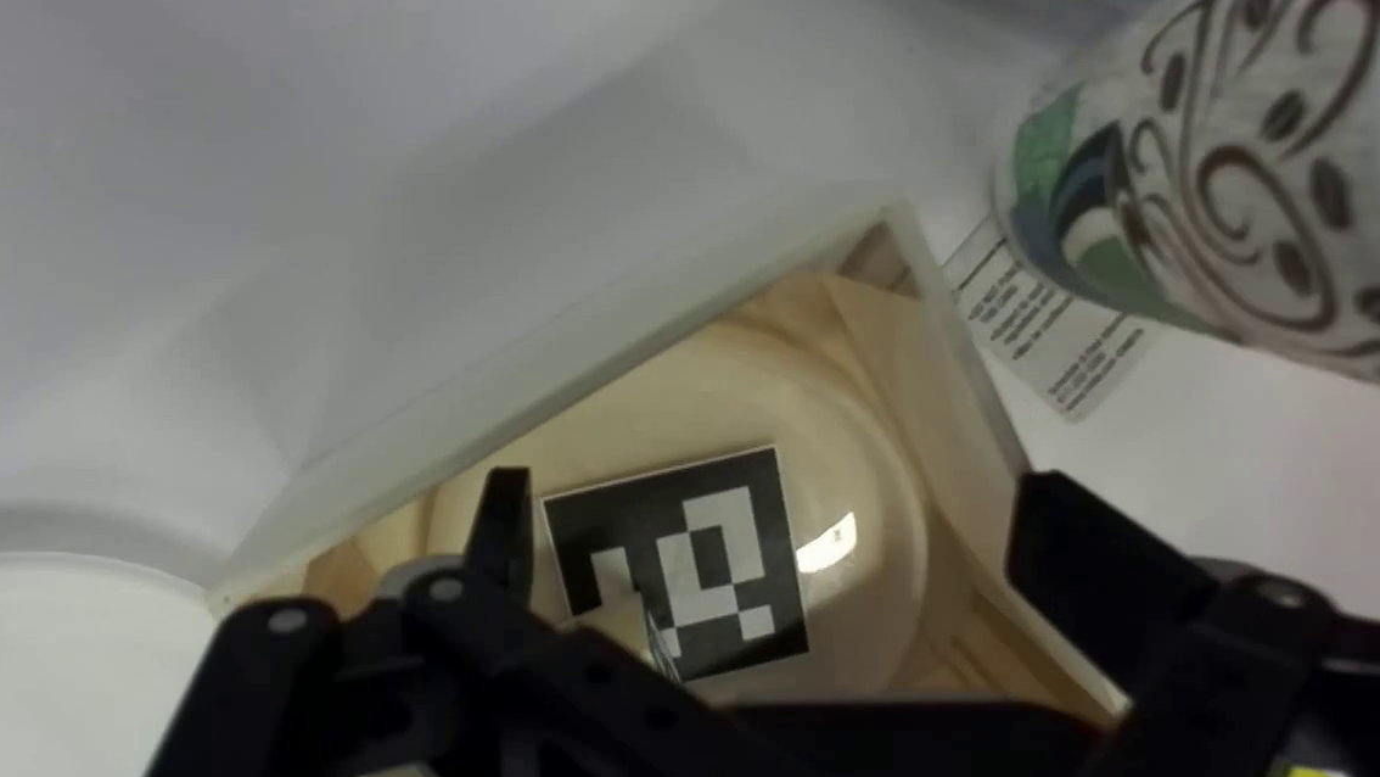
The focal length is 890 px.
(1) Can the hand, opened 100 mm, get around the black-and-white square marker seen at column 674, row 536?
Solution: Yes.
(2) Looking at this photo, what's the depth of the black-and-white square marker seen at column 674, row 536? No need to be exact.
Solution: Approx. 21 cm.
